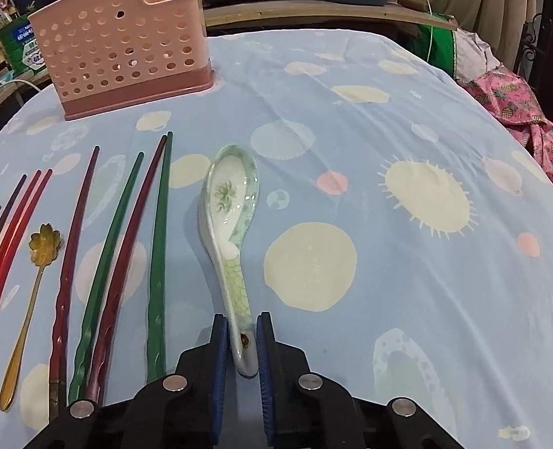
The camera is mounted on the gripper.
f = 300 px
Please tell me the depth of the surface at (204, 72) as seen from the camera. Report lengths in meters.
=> 0.283 m
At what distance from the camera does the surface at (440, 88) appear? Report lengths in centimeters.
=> 28.7 cm
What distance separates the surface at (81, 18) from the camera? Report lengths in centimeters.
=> 20.0 cm
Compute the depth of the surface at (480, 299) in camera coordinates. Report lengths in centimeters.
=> 12.5 cm
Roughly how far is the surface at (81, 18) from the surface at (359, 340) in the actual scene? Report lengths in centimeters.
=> 34.6 cm
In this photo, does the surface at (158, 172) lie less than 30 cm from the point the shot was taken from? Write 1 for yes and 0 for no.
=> 1
